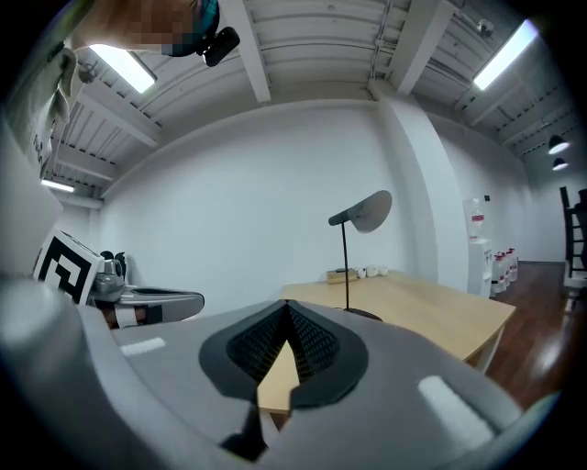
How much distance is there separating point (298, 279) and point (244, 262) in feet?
1.66

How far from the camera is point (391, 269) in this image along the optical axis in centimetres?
105.8

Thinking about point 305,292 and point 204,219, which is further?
point 204,219

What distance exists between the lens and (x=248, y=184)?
1.24 meters

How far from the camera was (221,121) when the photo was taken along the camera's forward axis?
123.0 centimetres

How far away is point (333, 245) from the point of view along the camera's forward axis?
3.724ft

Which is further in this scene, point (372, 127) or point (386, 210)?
point (372, 127)

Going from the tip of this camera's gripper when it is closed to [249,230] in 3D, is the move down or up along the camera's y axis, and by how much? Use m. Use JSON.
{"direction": "up", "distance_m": 0.066}

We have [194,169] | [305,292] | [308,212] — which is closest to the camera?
[305,292]

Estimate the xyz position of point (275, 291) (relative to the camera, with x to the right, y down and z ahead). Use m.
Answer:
(-0.130, 0.521, 1.156)

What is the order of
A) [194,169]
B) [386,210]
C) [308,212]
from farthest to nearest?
[194,169], [308,212], [386,210]

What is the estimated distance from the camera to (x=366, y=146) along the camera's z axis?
1149 millimetres

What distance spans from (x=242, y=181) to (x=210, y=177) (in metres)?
0.40

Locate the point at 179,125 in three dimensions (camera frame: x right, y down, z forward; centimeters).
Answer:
(-150.4, -145.0, 127.3)

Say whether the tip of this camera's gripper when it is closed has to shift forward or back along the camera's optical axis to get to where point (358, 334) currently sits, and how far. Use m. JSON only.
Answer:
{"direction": "back", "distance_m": 0.051}

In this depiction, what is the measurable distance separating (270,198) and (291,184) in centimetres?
23.1

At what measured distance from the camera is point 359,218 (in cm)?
37.5

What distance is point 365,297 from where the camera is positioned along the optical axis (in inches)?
26.53

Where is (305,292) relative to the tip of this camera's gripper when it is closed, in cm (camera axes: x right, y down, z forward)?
(11.6, 36.9, 81.4)

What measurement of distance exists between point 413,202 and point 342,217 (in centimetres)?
108.7

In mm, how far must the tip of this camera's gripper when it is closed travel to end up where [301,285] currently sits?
1038

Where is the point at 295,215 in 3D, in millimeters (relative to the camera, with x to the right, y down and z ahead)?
(46, -147, 1179)

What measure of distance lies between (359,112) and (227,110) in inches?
60.10

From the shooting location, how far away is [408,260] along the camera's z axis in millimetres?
1052

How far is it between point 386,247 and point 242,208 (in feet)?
4.44

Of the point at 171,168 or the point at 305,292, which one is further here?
the point at 171,168

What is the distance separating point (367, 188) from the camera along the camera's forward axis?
1131 mm
